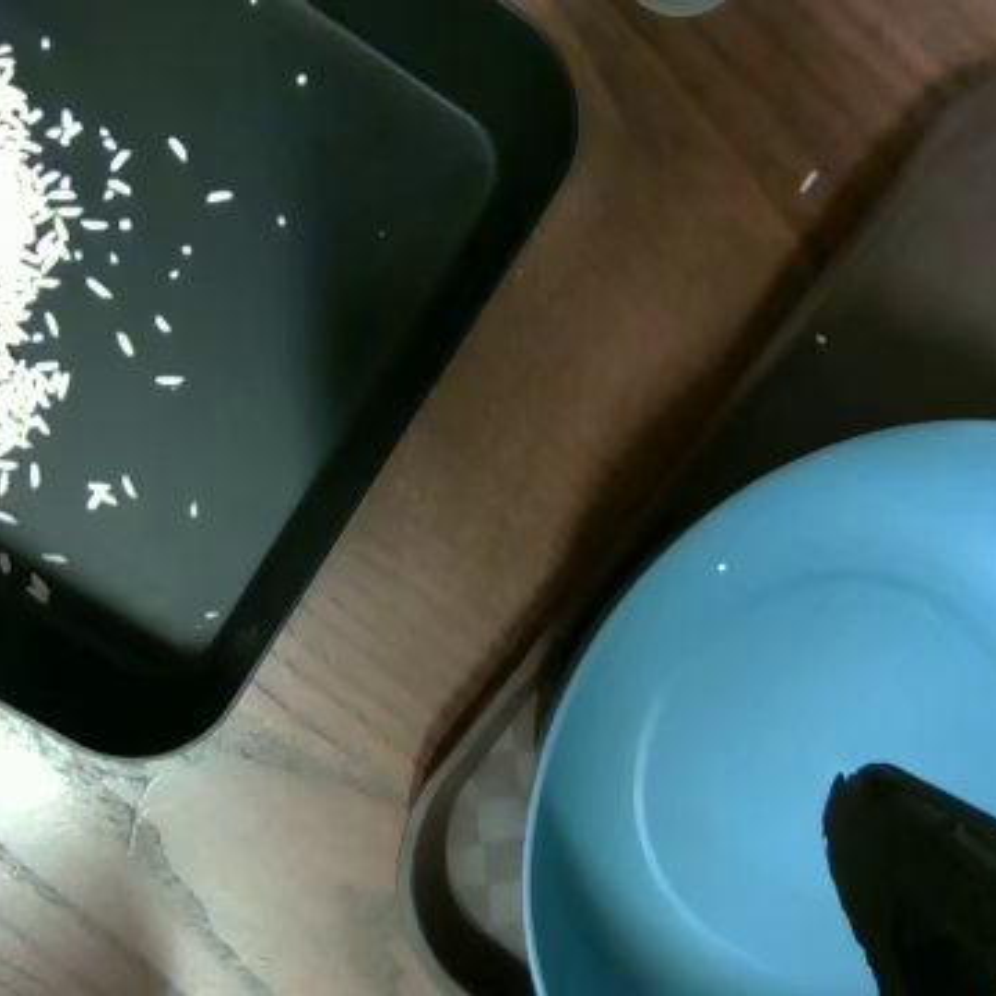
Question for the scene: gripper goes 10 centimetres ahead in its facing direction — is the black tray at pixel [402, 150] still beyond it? Yes.
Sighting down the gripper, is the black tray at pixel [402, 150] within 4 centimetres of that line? No.
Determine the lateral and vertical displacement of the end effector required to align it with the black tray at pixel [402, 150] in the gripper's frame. Right 0.1 centimetres and up 5.2 centimetres.
